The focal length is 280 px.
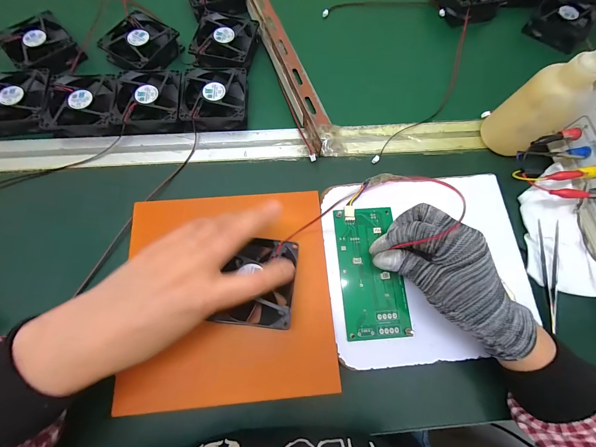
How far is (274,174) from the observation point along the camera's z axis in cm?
34.6

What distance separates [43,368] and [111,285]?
0.185ft

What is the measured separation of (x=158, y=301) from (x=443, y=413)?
0.302 m

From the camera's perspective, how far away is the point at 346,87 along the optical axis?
552 millimetres

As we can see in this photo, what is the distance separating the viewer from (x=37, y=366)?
16.6cm

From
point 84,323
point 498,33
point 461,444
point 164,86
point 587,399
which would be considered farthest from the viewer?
point 461,444

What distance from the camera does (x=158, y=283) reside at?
0.654ft

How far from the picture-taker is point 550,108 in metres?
0.292

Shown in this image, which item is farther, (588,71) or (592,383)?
(588,71)

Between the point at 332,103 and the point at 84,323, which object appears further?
the point at 332,103

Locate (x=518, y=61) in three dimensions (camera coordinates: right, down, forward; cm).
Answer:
(36.0, -26.6, 45.5)

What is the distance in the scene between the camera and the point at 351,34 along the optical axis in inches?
20.08

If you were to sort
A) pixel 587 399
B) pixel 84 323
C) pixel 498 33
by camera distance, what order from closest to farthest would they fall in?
pixel 84 323, pixel 587 399, pixel 498 33

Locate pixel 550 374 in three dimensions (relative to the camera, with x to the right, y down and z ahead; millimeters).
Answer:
(228, 136, 251)

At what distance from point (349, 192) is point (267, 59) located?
0.248 meters

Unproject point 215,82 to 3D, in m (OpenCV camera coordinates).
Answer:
(-0.106, -0.181, 0.357)

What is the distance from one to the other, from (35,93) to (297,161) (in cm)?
33.8

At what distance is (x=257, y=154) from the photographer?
35.0cm

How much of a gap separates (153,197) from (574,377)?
44.2 centimetres

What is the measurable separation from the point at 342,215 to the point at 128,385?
0.255 metres

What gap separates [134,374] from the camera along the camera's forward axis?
0.247 metres

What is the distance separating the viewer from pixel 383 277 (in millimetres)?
286
